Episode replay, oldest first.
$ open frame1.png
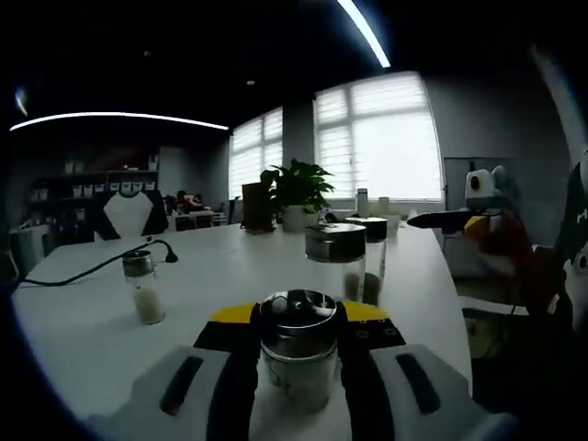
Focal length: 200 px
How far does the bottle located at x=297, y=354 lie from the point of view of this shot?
87 mm
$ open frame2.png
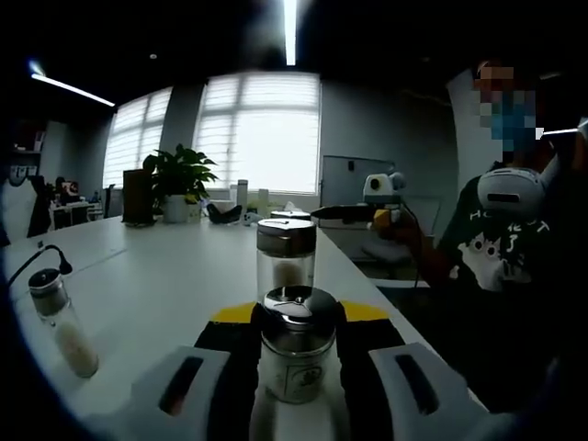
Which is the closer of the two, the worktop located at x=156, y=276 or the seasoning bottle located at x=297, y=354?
The seasoning bottle
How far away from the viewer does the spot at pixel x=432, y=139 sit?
2188 mm
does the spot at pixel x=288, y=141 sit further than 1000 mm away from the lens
Yes
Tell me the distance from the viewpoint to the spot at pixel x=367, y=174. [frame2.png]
2170 mm
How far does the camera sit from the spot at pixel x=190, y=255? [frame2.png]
393 mm
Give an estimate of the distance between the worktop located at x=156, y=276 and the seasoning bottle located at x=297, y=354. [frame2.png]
308 mm
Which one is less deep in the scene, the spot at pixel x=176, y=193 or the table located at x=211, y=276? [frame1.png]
The table located at x=211, y=276
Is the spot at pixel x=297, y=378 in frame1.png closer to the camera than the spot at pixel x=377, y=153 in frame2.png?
Yes
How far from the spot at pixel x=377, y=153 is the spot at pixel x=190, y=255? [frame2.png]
2449 mm
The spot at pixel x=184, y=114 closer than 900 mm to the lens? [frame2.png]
No
